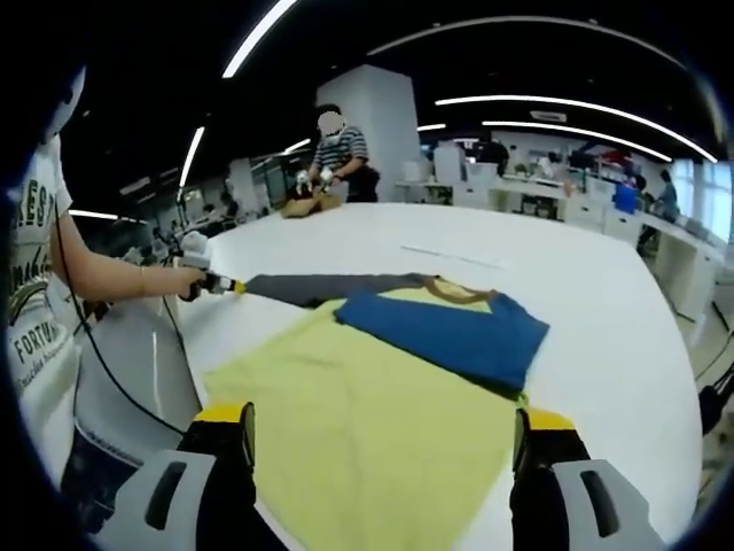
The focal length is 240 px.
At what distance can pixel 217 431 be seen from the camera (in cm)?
6.9

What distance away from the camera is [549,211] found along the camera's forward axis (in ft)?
11.96

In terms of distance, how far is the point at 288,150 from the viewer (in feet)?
15.05

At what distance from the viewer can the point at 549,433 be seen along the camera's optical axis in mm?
68

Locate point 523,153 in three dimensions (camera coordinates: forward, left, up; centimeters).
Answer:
(448.1, -355.5, 351.7)

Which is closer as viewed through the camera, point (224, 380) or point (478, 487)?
point (478, 487)

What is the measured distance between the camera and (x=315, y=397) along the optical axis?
25.3 cm

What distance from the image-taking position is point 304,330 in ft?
1.21

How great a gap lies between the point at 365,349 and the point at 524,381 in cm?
20.2

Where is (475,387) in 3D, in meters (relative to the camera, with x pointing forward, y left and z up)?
(0.238, -0.105, -0.100)

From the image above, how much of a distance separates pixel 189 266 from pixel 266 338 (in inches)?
8.75

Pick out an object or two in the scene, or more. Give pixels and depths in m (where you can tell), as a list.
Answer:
- white worktop (596, 287)
- shirt (379, 402): 0.241 m

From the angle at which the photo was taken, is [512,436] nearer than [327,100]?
Yes

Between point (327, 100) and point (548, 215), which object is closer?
point (327, 100)

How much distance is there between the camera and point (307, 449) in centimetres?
19.5

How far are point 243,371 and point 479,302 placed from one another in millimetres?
374

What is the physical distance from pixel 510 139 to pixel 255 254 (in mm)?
6448

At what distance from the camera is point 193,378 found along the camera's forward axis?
0.932 ft
